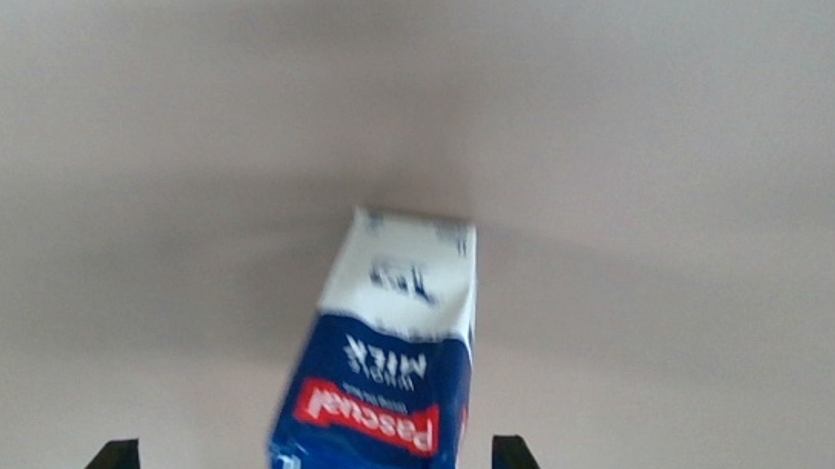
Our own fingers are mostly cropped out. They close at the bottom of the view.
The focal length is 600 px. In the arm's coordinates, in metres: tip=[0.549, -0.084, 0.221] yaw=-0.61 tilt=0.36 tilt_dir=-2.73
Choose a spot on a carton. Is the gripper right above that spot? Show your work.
Carton: at (375, 443)
Going straight down, the gripper lands at: (405, 179)
Error right in the image ≈ 0.009 m (measured parallel to the ground, though from here the point appears left of the landing spot)
Error up in the image ≈ -0.045 m
Image right, in the arm's axes = (cos(yaw), sin(yaw)) = (cos(-0.61), sin(-0.61)) = (0.820, -0.573)
Image up, in the arm's axes = (-sin(yaw), cos(yaw)) = (0.573, 0.820)
Move = error right × image right + error up × image up = 0.009 × (0.820, -0.573) + (-0.045) × (0.573, 0.820) = (-0.018, -0.042) m
Goal = tip + move = (0.549, -0.084) + (-0.018, -0.042) = (0.531, -0.126) m
Distance to move = √((-0.018)² + (-0.042)²) = 0.046 m
Lined up (within 0.02 m)? 0.046 ≥ 0.02, so no
